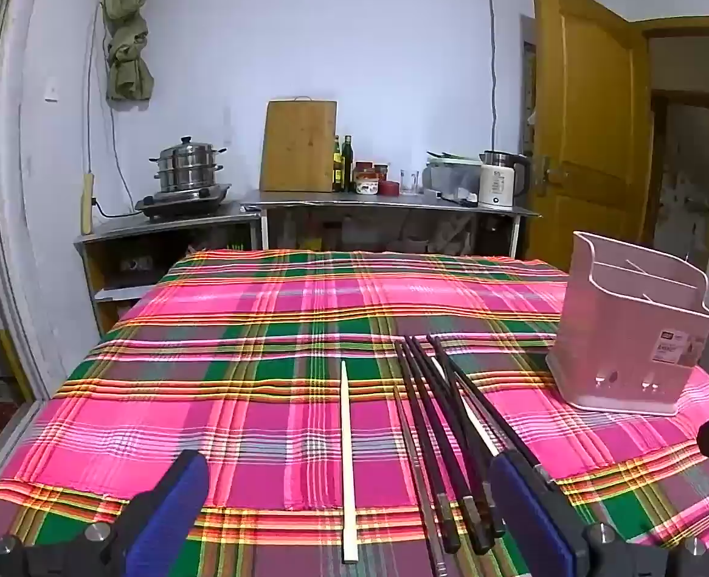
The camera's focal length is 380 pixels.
[INFO] camera depth of the table at [256, 308]: 0.444 meters
[INFO] measured depth of the pink divided utensil basket at [633, 332]: 0.247 meters
[INFO] the spot at [659, 351] range from camera: 0.245 meters
[INFO] deeper of the steel counter at [389, 201] and the spot at [632, 446]: The steel counter at [389, 201]
[INFO] depth difference (the yellow door at [585, 137] farther than the single pale chopstick at [346, 460]): 1.200 meters
[INFO] the table at [256, 308] to the yellow door at [585, 137] dist: 1.728 meters
[INFO] viewer distance to the spot at [356, 563]: 0.153 meters
[INFO] the spot at [175, 277] distance to camera: 0.574 meters
